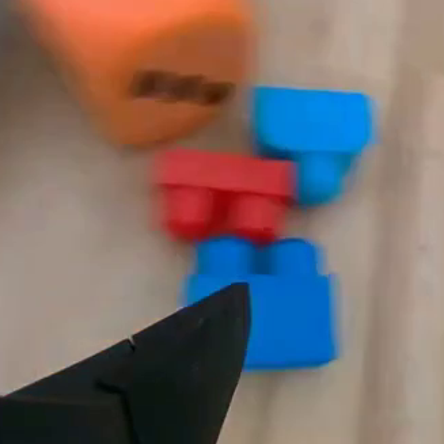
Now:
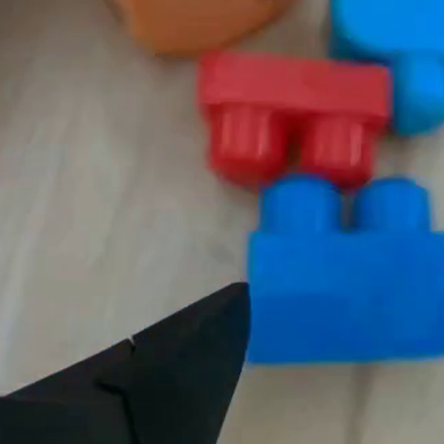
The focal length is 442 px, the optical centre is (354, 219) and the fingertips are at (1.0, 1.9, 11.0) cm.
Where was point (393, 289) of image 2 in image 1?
[289, 315]
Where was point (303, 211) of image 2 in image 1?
[229, 260]
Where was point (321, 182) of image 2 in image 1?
[242, 240]
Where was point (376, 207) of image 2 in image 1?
[281, 258]
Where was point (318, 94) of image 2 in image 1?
[242, 179]
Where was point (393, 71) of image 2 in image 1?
[298, 164]
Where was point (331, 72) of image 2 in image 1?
[253, 164]
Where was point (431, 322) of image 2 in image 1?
[315, 338]
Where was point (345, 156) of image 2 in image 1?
[260, 222]
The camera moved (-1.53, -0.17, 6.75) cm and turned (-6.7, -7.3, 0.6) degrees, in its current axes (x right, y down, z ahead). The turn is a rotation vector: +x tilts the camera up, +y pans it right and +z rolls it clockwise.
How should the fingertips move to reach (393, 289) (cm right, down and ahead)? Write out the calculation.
Match in image 1: (289, 315)
Lens distortion: small
With the camera's turn undone = (289, 315) rotated by (6.7, 7.3, -0.6) degrees = (347, 262)
Shift in x = 347 − 393 = -46 px
Pixels from centre = 347 − 354 = -7 px
Depth = (focal length × move right − pixels from centre × move ahead) ÷ shift = (442 × (-1.53) − (-7) × 6.75) ÷ (-46) = (-676.26 − (-47.25)) ÷ (-46) = -629.01 ÷ (-46) = 13.7 cm
Right of the camera = (x − centre x) × depth ÷ focal length = (393 − 354) × 13.7 ÷ 442 = 1.2 cm
Down from the camera = (y − centre y) × depth ÷ focal length = (289 − 219) × 13.7 ÷ 442 = 2.2 cm
From the fingertips = (right, down, depth) − fingertips = (1.2, 2.2, 13.7) − (1.0, 1.9, 11.0) = (0.2, 0.3, 2.7) cm
Between the fingers? no
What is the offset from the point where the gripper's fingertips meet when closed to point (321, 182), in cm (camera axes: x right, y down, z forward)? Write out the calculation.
Match in image 1: (242, 240)
Lens distortion: small
With the camera's turn undone = (242, 240) rotated by (6.7, 7.3, -0.6) degrees = (300, 189)
Shift in x = 300 − 321 = -21 px
Pixels from centre = 300 − 354 = -54 px
Depth = (focal length × move right − pixels from centre × move ahead) ÷ shift = (442 × (-1.53) − (-54) × 6.75) ÷ (-21) = (-676.26 − (-364.5)) ÷ (-21) = -311.76 ÷ (-21) = 14.8 cm
Right of the camera = (x − centre x) × depth ÷ focal length = (321 − 354) × 14.8 ÷ 442 = -1.1 cm
Down from the camera = (y − centre y) × depth ÷ focal length = (182 − 219) × 14.8 ÷ 442 = -1.2 cm
From the fingertips = (right, down, depth) − fingertips = (-1.1, -1.2, 14.8) − (1.0, 1.9, 11.0) = (-2.1, -3.1, 3.8) cm
Between the fingers? no
